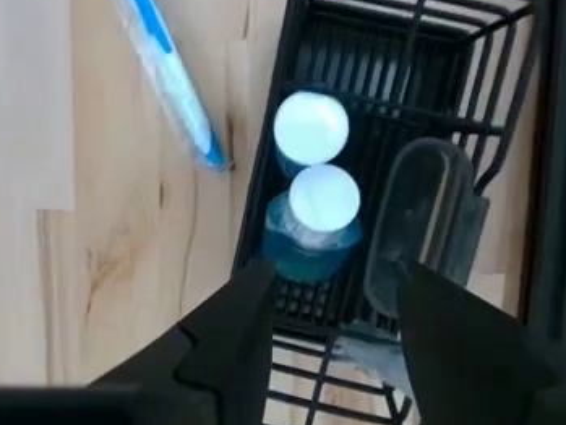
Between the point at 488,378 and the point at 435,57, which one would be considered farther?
the point at 435,57

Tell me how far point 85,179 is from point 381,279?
16.6 cm

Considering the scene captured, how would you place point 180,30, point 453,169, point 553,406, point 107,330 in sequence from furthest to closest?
point 107,330
point 180,30
point 453,169
point 553,406

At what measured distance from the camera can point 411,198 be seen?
172 mm

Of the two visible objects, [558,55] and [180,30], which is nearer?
[558,55]

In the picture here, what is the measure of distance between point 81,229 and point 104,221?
13mm

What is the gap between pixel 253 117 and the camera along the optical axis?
10.13 inches

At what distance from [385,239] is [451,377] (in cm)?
9.9

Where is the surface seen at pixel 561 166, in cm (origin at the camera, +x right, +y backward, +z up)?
(12.6, -23.5, 2.1)

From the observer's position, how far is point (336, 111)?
0.511 feet

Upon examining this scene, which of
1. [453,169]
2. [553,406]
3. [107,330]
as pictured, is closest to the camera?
[553,406]

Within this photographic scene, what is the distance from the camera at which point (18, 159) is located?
0.873 feet

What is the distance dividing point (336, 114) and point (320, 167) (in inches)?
0.68

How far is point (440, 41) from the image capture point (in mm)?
242

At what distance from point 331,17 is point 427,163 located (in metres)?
0.106

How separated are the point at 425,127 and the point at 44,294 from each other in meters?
0.211

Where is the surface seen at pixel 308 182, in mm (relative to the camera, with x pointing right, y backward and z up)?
(8, -163, 9)

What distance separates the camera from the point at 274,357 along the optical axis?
280mm

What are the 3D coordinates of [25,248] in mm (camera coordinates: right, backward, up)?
(-134, -275, -19)

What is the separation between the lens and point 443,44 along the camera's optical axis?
0.242 meters

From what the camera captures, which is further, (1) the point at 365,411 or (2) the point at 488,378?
(1) the point at 365,411

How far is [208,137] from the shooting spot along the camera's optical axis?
25.1 cm

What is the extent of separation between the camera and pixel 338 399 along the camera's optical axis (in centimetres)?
28.1
